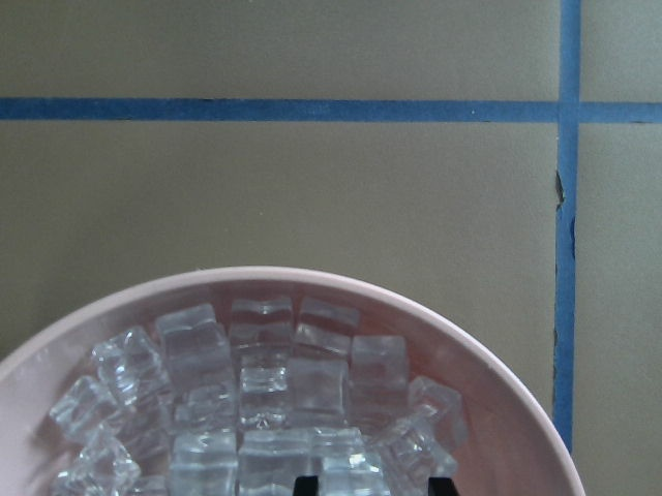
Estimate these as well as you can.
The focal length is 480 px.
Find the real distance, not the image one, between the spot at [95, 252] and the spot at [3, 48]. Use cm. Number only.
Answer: 10.0
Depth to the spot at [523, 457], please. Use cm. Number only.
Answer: 15.8
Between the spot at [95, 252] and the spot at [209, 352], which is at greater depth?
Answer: spot at [95, 252]
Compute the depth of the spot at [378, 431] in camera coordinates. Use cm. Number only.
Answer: 17.9
